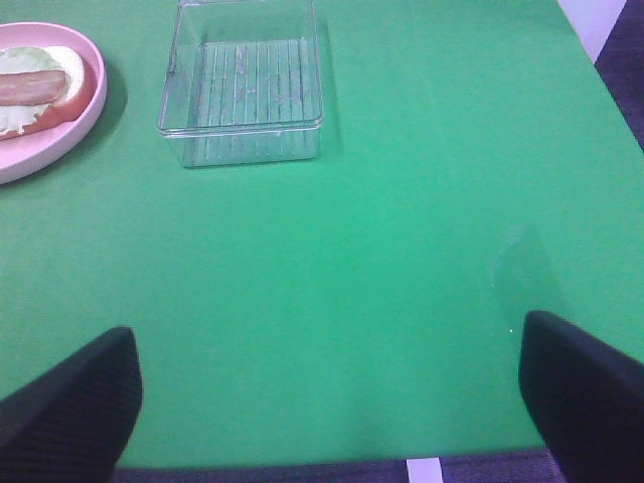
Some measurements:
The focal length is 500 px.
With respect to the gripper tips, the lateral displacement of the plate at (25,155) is 248 mm to the left.
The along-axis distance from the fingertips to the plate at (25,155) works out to 333 mm.
